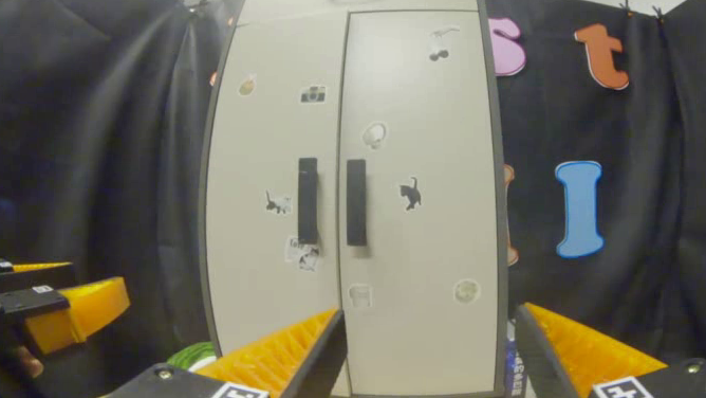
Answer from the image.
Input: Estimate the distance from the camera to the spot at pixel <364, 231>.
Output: Around 47.6cm.
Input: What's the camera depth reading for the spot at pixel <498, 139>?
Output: Estimated at 49.5cm.
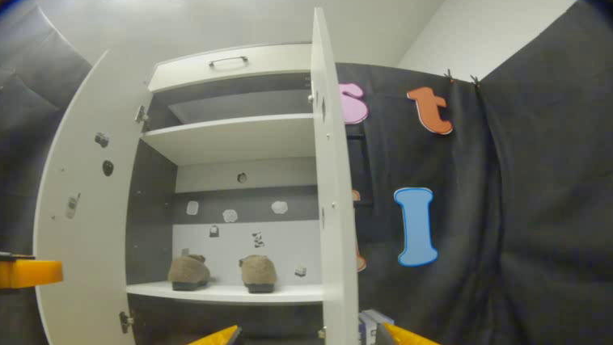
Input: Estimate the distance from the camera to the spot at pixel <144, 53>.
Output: Around 57.1cm.
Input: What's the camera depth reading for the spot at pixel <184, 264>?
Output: Estimated at 48.3cm.
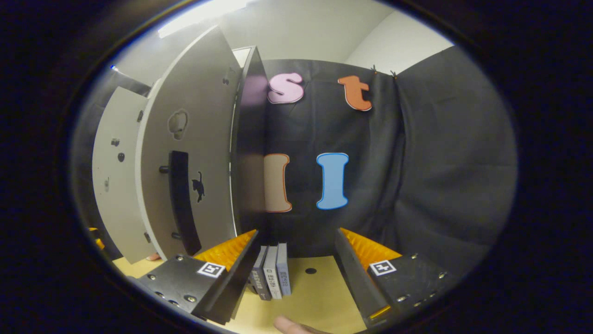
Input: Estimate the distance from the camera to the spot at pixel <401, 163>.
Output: Around 69.7cm.
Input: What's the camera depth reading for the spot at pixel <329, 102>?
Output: Estimated at 67.7cm.
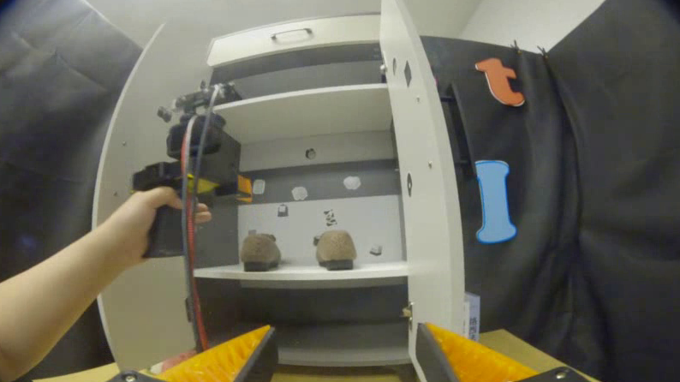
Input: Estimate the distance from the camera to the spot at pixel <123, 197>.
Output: Around 35.4cm.
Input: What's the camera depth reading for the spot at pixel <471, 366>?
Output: Estimated at 8.4cm.
